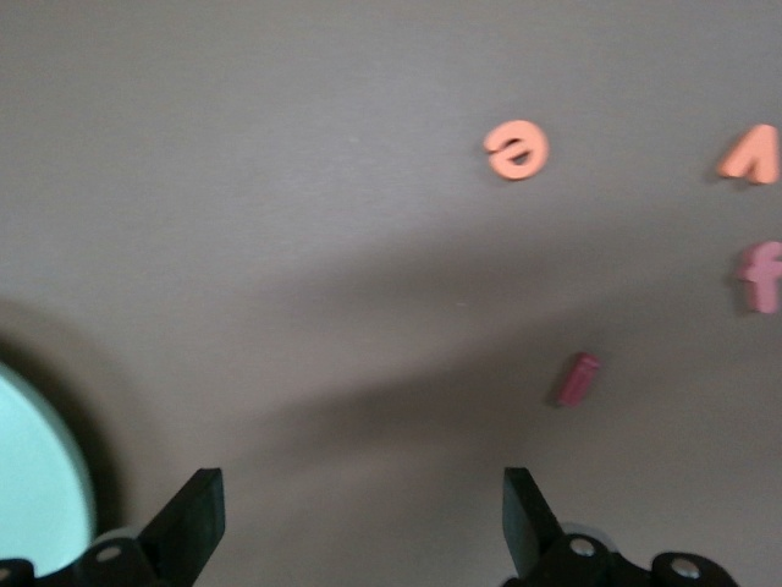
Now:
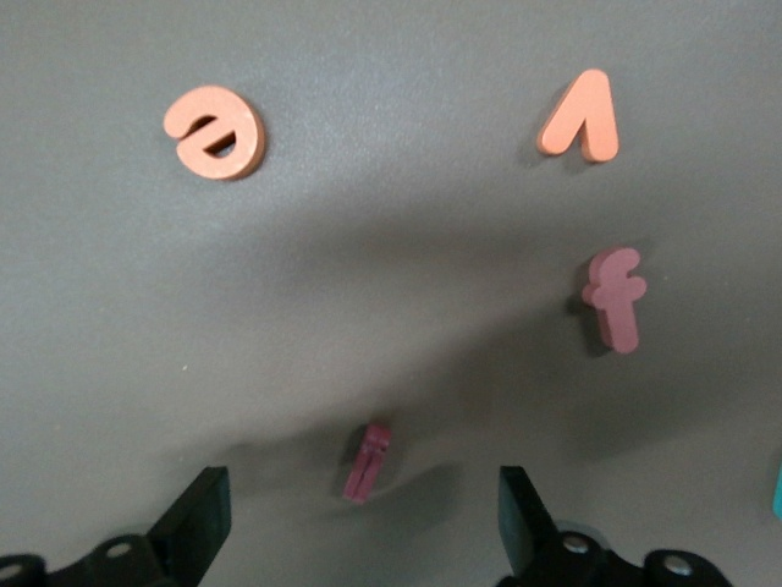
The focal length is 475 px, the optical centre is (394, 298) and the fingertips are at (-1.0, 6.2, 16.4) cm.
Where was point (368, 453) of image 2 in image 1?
[583, 371]
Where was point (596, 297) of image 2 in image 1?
[750, 273]
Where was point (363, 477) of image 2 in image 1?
[577, 388]
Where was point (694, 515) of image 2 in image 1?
out of view
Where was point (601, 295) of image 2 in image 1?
[754, 272]
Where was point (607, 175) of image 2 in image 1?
[766, 193]
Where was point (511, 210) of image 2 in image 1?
[694, 212]
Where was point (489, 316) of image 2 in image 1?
[668, 281]
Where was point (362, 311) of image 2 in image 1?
[587, 272]
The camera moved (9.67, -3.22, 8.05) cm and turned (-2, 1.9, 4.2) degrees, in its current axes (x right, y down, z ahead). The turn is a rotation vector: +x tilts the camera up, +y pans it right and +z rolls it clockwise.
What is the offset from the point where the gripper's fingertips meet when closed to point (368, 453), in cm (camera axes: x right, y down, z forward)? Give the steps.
Same point in image 1: (583, 371)
Lens distortion: small
With the camera's turn undone = (583, 371) rotated by (2, -1.9, -4.2) degrees = (568, 340)
Parallax in x = 568 - 368 = 200 px
Pixels from centre = 568 - 394 = 174 px
Depth = (focal length · move right - pixels from centre · move ahead) / parallax = (475 · 9.67 - 174 · 8.05) / 200 = (4593.25 - 1400.7) / 200 = 3192.55 / 200 = 16.0 cm
Right of the camera = (x - centre x) · depth / focal length = (368 - 394) · 16.0 / 475 = -0.9 cm
Down from the camera = (y - centre y) · depth / focal length = (453 - 298) · 16.0 / 475 = 5.2 cm
Offset = (right, down, depth) - fingertips = (-0.9, 5.2, 16.0) - (-1.0, 6.2, 16.4) = (0.1, -1.0, -0.4) cm
Between the fingers? maybe
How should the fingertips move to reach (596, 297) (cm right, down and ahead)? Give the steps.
Same point in image 1: (750, 273)
Lens distortion: small
With the camera's turn undone = (750, 273) rotated by (2, -1.9, -4.2) degrees = (724, 232)
Parallax in x = 724 - 596 = 128 px
Pixels from centre = 724 - 394 = 330 px
Depth = (focal length · move right - pixels from centre · move ahead) / parallax = (475 · 9.67 - 330 · 8.05) / 128 = (4593.25 - 2656.5) / 128 = 1936.75 / 128 = 15.1 cm
Right of the camera = (x - centre x) · depth / focal length = (596 - 394) · 15.1 / 475 = 6.4 cm
Down from the camera = (y - centre y) · depth / focal length = (297 - 298) · 15.1 / 475 = 0.0 cm
Offset = (right, down, depth) - fingertips = (6.4, 0.0, 15.1) - (-1.0, 6.2, 16.4) = (7.4, -6.2, -1.3) cm
Between the fingers? no
